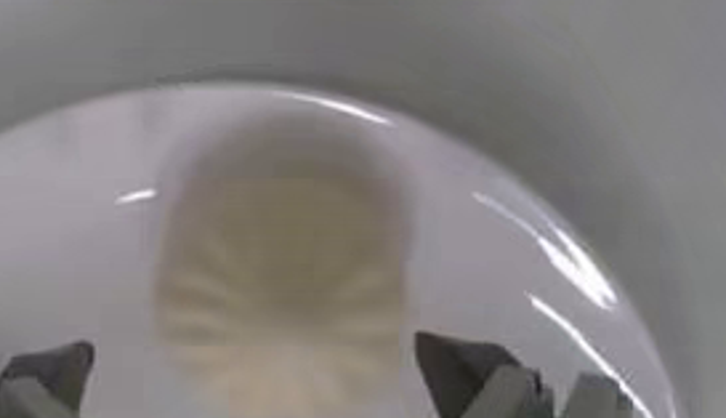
- does the camera sit more than 0.45 metres from the pleated baozi seen at (283,256)
= No.
- At what distance from the camera does the spot at (392,14) appear in m? Leave out the unit.
= 0.301
- distance the spot at (392,14) and the pleated baozi seen at (283,256)
(in m) Leave out the unit.
= 0.092
- Checking: how far is the spot at (147,35) from my camera right now in m? Leave out the unit.
= 0.280
- distance the spot at (557,350) and the spot at (67,17)
(in m) Leave out the unit.
= 0.195
